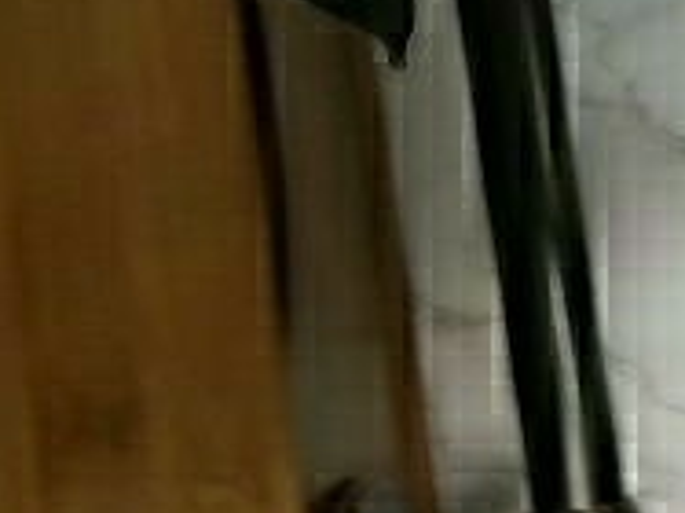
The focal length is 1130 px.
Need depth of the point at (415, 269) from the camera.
roughly 33.3 cm
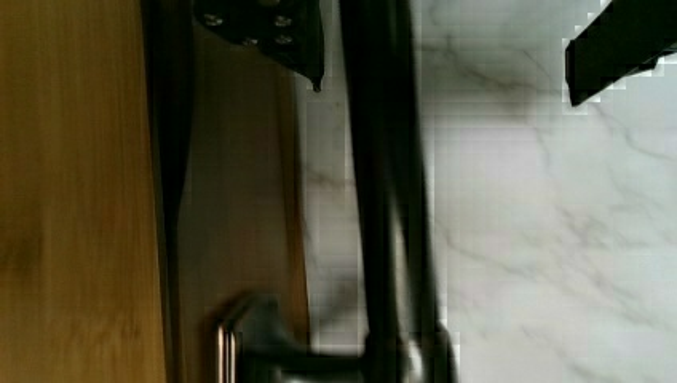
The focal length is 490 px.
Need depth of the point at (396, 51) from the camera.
roughly 14.3 cm
